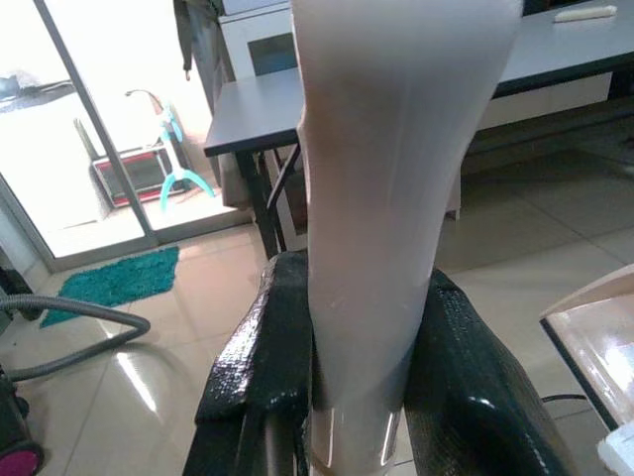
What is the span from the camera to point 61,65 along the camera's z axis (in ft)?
4.45

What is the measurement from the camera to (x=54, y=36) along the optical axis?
4.255 feet

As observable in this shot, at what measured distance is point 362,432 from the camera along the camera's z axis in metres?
0.08

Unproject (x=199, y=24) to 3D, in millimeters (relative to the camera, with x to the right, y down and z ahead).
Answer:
(-381, -682, 1288)

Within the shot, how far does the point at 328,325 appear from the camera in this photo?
0.214ft

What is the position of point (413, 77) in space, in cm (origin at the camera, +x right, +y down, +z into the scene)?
(1.3, -2.2, 5.6)

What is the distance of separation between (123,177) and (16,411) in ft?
2.76

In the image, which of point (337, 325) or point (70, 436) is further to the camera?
point (70, 436)

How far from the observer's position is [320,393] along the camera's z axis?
7.5 cm

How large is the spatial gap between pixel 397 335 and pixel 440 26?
0.04m

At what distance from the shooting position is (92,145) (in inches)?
59.05

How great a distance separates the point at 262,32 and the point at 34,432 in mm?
1160

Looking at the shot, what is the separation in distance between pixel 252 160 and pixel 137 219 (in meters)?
1.12

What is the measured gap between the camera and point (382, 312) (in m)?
0.06

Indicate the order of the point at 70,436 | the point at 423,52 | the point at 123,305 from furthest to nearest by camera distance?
the point at 123,305
the point at 70,436
the point at 423,52

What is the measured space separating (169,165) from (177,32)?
1.601 ft

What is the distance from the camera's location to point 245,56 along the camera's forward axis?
106.4cm

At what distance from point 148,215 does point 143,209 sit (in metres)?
0.06

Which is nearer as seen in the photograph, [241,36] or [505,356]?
[505,356]

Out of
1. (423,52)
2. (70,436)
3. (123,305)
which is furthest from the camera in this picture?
(123,305)

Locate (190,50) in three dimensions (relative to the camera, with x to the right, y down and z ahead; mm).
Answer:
(-420, -615, 1323)

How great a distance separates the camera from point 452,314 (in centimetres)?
7.0

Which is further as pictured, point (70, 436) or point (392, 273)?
point (70, 436)
